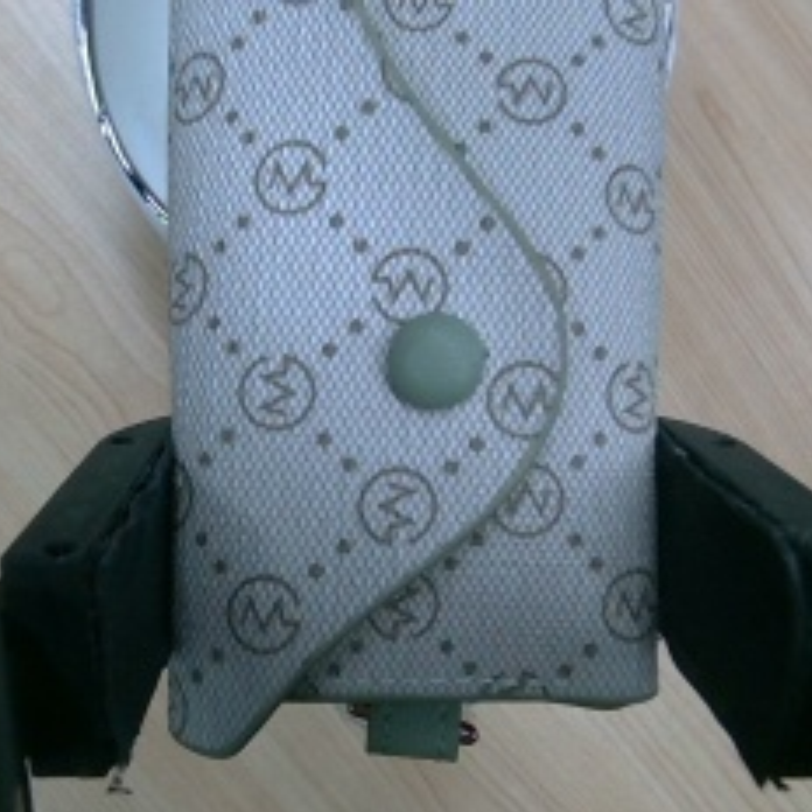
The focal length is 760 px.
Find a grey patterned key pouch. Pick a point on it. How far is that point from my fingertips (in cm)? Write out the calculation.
Where the fingertips would meet: pixel (409, 463), depth ≈ 11.2 cm
Grey patterned key pouch: pixel (418, 138), depth ≈ 8.3 cm
Ahead = object depth − fingertip depth = 8.3 − 11.2 = -2.9 cm
Right of the fingertips ≈ -0.1 cm
Down from the fingertips ≈ -3.7 cm
Straight-line distance = √(ahead² + right² + down²) = √((-2.9)² + (-0.1)² + (-3.7)²) = 4.7 cm
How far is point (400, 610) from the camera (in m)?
0.09
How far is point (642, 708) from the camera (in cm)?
26.6
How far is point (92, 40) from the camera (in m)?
0.17
